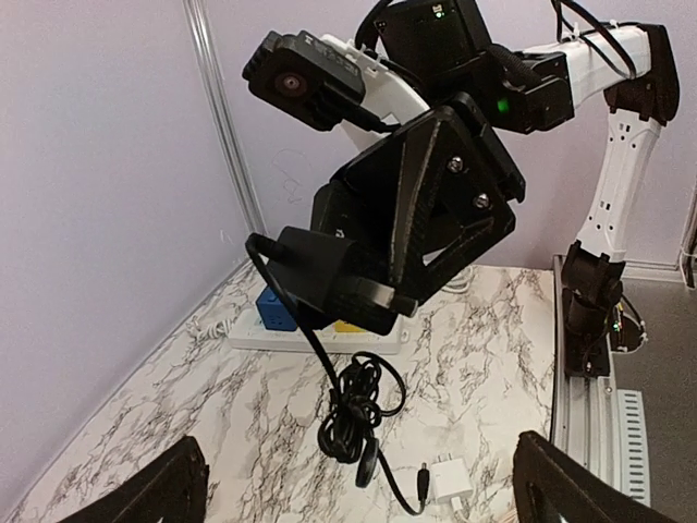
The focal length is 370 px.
The approach-axis offset between the TCP and the white plug is fifteen centimetres.
The in-plane displacement between the gripper axis and the white plug amounts to ten centimetres to the right and twenty-six centimetres down.
